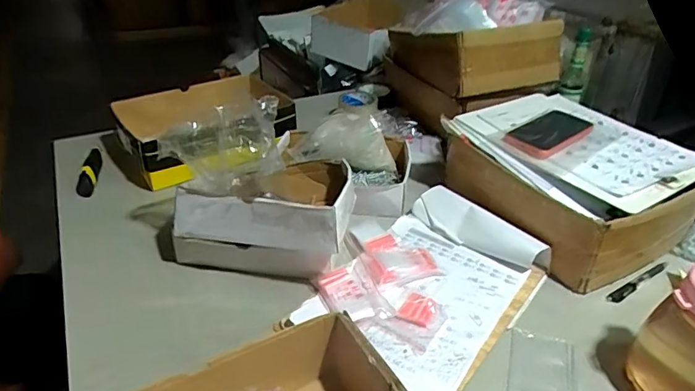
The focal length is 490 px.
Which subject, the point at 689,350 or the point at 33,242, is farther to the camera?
the point at 33,242

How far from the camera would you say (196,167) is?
31.89 inches

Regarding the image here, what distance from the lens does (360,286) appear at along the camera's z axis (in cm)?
62.8

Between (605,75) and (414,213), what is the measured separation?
473 millimetres

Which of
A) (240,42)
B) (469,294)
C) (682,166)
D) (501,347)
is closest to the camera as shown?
(501,347)

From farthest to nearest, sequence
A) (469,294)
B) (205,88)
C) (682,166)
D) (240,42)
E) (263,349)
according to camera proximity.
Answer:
(240,42), (205,88), (682,166), (469,294), (263,349)

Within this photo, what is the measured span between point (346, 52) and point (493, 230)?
744 millimetres

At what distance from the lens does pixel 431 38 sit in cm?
88.0

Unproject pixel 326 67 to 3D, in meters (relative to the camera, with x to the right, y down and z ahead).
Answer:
(-0.052, -0.309, 1.176)

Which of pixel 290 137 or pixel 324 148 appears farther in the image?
pixel 290 137

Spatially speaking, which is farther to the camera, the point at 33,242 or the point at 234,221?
the point at 33,242

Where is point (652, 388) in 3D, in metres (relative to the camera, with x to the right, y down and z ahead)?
(0.333, 0.211, 0.531)

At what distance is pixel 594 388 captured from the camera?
0.543 meters

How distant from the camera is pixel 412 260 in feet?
2.188

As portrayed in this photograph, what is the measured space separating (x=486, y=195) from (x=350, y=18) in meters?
0.664

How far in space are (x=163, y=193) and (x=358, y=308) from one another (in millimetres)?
427

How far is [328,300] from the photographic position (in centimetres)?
62.0

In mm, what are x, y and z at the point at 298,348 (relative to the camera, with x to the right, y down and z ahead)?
(-50, 154, 491)

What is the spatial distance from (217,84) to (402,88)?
1.247 feet

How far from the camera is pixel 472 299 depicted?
0.633m

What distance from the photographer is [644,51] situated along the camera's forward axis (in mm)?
853

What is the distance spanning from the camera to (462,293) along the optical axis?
0.641 metres

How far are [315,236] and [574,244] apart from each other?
341 millimetres
